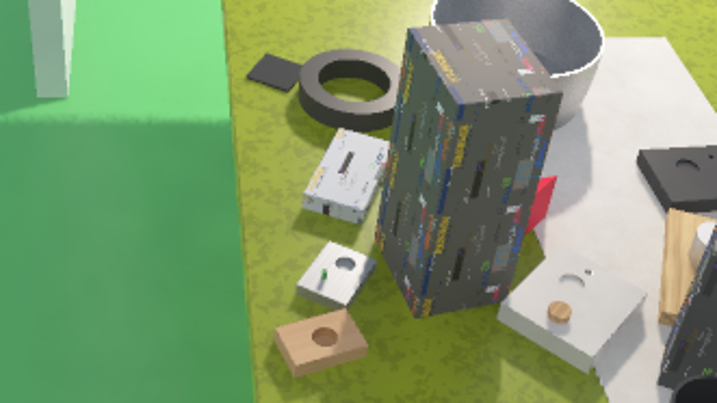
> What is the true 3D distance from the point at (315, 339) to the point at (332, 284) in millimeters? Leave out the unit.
58
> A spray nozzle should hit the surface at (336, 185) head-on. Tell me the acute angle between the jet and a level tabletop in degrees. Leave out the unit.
90
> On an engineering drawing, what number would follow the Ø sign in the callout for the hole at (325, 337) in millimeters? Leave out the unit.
22
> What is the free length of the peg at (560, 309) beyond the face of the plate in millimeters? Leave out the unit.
8
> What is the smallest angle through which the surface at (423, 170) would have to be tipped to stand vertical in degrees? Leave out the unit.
0
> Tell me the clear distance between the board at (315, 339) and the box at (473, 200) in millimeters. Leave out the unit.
57
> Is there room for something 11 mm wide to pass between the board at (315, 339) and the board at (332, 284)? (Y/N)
N.
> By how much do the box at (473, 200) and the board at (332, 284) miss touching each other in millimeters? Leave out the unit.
12
